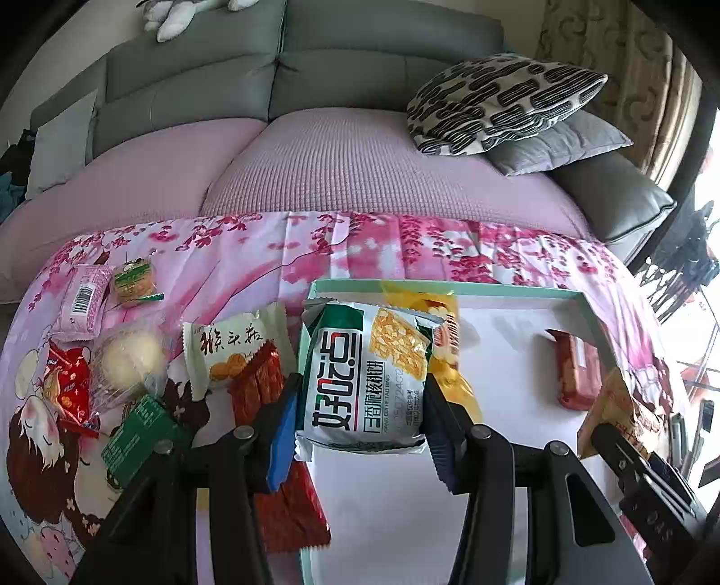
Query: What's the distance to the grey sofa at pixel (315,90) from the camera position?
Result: About 0.613 m
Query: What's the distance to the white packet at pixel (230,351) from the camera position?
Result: About 0.178 m
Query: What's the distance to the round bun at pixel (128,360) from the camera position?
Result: About 0.144 m
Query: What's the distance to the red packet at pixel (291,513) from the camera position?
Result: About 0.104 m
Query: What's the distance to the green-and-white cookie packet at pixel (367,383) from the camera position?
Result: About 0.101 m
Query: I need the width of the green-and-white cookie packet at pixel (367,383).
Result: About 0.046 m
